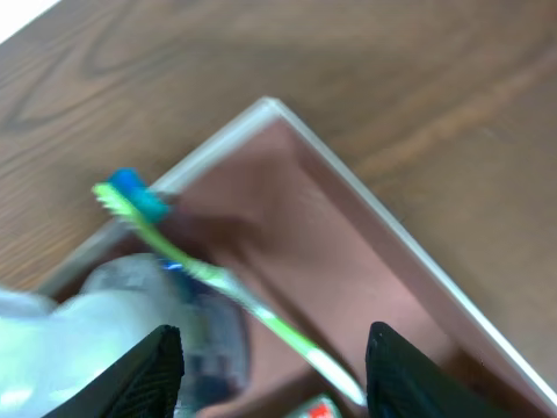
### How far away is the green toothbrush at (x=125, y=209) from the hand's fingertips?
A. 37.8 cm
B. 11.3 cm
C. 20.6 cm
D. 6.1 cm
B. 11.3 cm

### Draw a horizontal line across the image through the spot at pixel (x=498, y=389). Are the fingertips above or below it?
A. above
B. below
A. above

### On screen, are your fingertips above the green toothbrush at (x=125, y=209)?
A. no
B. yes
A. no

